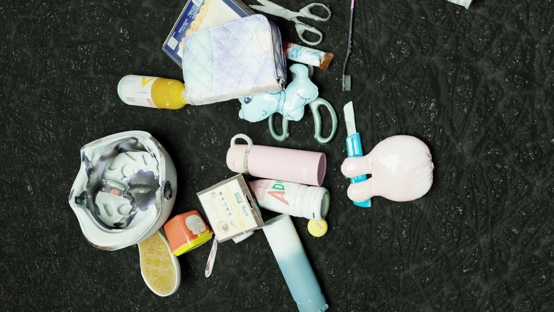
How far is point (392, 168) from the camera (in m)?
0.693
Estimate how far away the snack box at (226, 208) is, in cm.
79.7
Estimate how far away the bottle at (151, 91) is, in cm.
87.7
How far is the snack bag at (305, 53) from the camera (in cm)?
75.2
